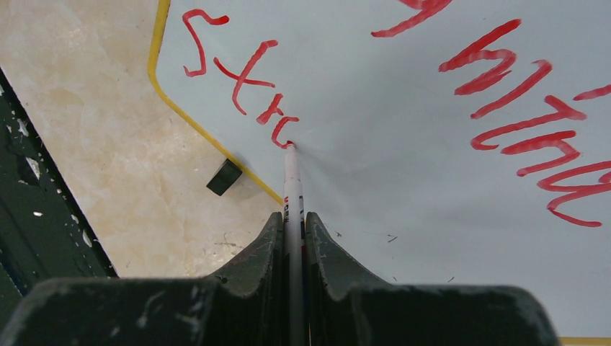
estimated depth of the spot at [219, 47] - 6.3 in
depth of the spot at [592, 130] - 4.3 in
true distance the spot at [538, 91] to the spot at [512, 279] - 4.5 in
